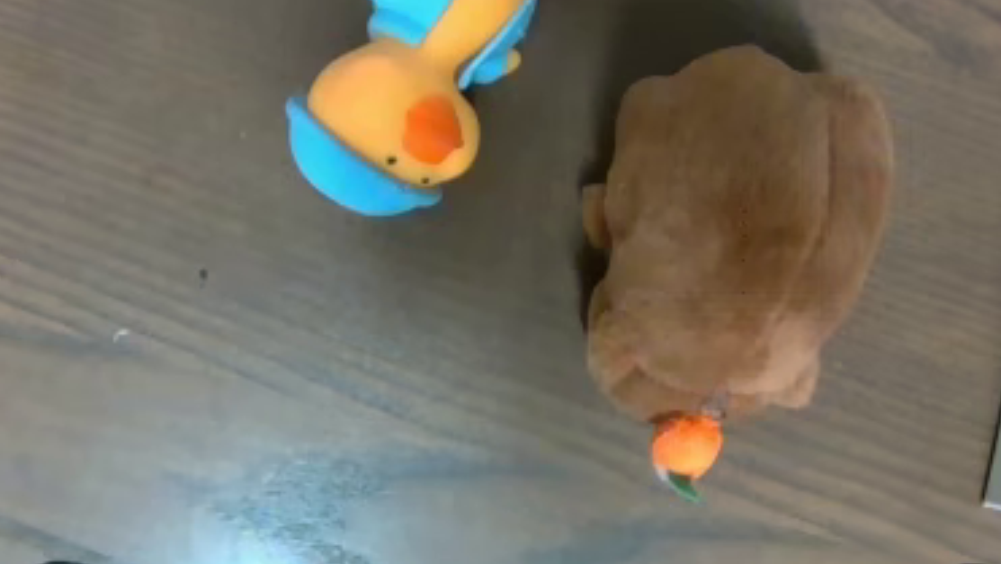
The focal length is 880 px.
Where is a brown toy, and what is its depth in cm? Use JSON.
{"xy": [732, 211], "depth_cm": 22.6}
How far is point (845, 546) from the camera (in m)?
0.311
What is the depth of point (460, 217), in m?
0.301
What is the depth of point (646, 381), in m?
0.257
